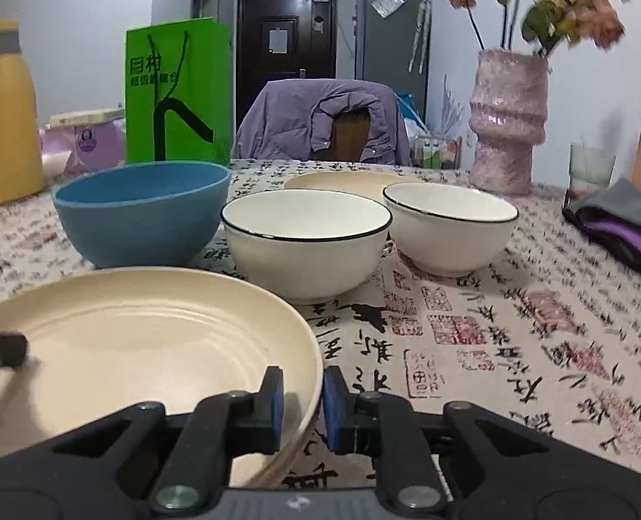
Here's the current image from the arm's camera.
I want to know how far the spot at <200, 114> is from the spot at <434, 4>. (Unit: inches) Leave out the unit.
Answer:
109.6
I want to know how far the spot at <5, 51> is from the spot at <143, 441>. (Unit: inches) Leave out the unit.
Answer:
28.4
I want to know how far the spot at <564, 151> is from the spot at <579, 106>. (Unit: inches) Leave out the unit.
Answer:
5.8
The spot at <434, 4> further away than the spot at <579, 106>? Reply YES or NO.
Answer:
YES
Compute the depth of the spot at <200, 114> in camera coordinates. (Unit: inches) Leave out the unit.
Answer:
25.7
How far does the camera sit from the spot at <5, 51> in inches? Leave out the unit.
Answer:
18.0
